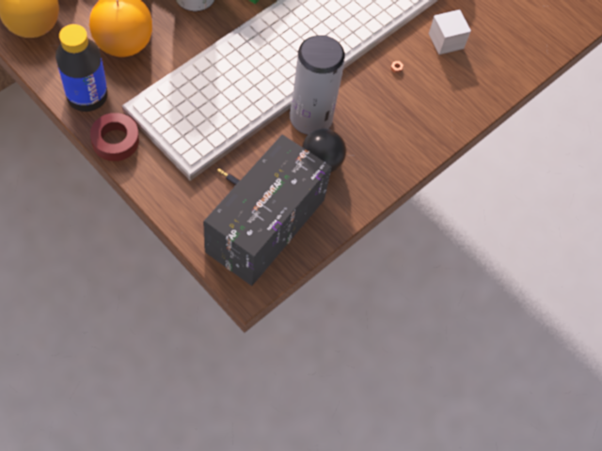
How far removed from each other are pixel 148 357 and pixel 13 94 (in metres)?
0.715

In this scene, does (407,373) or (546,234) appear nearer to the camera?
(407,373)

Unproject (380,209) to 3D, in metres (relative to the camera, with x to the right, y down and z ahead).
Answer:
(0.093, -0.018, 1.058)

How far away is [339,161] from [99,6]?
350 millimetres

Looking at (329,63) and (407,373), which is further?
(407,373)

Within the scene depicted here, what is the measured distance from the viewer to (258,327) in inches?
71.94

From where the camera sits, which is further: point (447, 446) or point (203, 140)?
point (447, 446)

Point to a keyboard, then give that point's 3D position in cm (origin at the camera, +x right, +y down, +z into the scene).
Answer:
(253, 75), at (-5.9, -18.6, 111.0)

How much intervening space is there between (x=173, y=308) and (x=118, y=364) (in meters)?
0.158

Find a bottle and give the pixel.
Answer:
(81, 69)

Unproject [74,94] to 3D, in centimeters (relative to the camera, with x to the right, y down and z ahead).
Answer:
(-26.9, -15.6, 105.6)

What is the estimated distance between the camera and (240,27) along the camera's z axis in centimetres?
114.6

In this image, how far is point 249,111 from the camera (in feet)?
3.562

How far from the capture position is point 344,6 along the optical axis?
3.853 feet

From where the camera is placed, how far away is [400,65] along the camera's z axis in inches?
45.20

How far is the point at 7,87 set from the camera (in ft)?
6.697

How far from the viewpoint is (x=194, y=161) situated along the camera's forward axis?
1.048 metres

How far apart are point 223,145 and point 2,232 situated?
982 millimetres

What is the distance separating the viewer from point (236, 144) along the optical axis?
3.521 ft

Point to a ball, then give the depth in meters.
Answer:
[326,147], 1.030 meters
